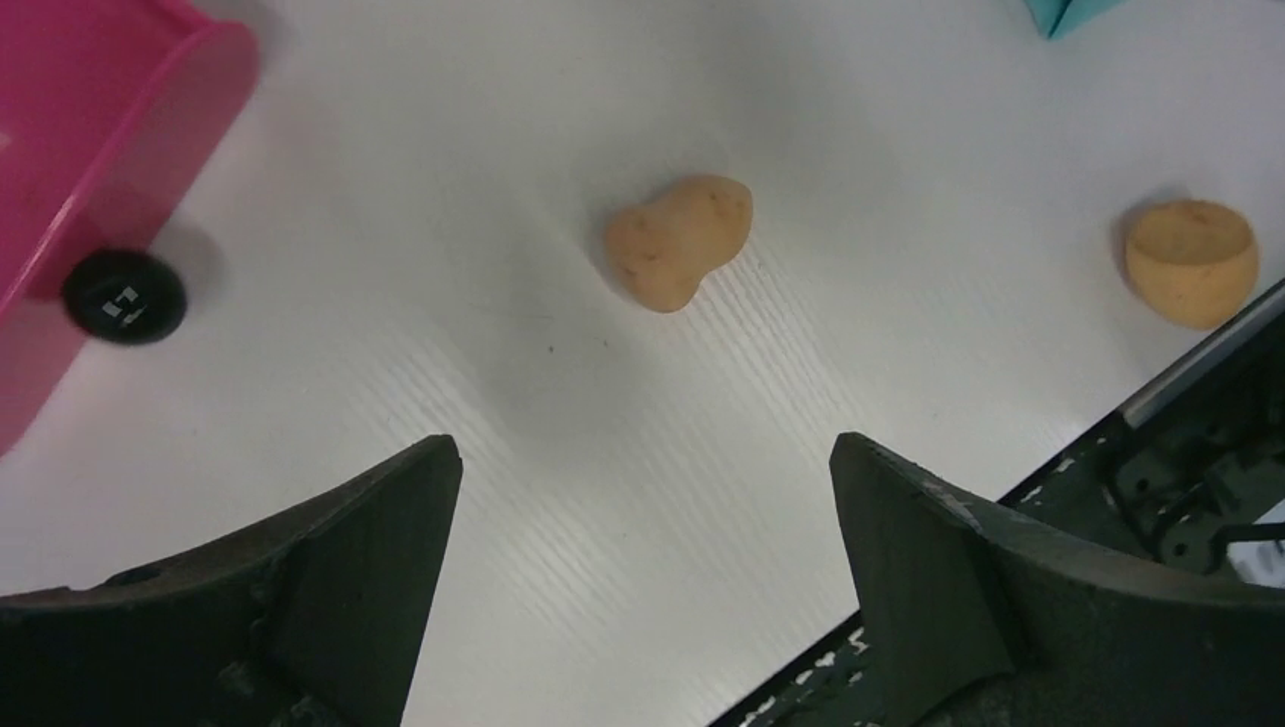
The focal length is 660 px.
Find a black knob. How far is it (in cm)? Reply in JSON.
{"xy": [121, 288], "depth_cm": 19.1}
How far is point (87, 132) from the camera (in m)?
0.206
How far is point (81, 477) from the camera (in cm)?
22.8
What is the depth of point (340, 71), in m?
0.219
